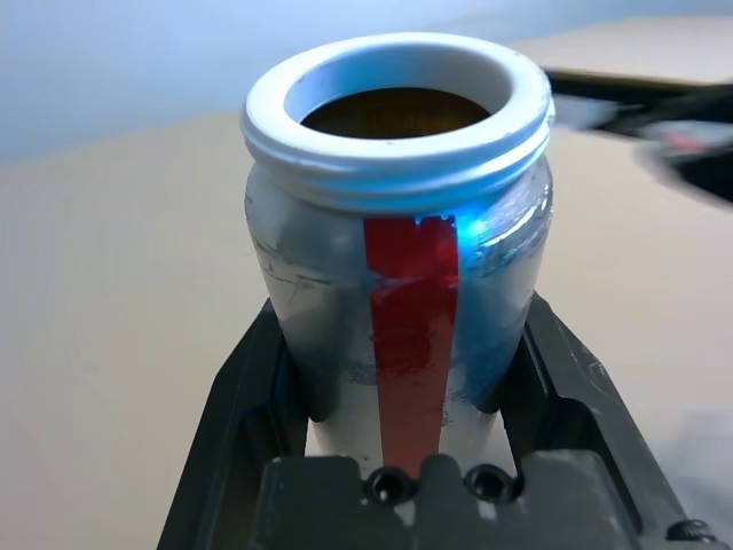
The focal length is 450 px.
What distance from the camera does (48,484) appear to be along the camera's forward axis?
0.754 ft

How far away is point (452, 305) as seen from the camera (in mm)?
68

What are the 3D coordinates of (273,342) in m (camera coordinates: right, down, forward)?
(-0.019, 0.013, 0.092)

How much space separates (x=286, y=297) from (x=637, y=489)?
0.059 m

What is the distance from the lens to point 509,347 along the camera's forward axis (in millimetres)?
86

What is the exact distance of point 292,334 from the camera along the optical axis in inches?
3.30

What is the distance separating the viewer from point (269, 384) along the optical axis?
8.2 cm

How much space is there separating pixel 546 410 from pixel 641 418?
230 mm

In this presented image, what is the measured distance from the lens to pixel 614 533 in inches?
2.16

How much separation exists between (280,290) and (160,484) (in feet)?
0.672

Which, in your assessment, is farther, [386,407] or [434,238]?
[386,407]

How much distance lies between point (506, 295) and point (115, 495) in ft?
0.780

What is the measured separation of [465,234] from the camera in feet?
0.205

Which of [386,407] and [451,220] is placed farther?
[386,407]

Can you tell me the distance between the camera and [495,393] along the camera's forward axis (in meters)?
0.094

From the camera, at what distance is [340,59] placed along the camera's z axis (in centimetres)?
8.1

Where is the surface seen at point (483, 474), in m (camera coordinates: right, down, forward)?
(0.016, 0.028, 0.064)

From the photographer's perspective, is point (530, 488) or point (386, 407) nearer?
point (530, 488)

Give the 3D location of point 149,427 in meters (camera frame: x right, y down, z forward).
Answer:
(-0.126, 0.087, 0.259)

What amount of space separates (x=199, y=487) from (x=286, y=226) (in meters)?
0.041

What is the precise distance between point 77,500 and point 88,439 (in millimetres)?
38
